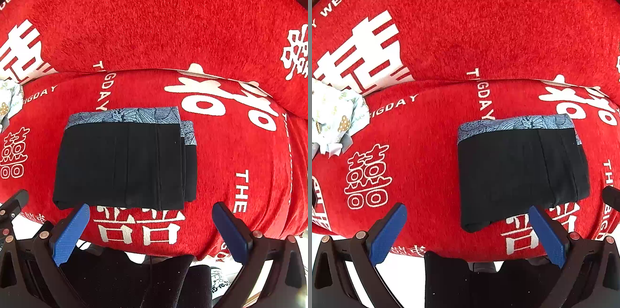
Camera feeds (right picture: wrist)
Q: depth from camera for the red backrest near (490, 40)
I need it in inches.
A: 10.6
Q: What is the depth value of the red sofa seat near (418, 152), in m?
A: 0.374
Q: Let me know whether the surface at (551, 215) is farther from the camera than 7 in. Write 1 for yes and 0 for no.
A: 1
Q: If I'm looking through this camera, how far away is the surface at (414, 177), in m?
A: 0.356
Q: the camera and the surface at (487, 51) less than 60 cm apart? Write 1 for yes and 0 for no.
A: 1
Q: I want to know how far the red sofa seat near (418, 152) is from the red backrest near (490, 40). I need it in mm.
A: 338
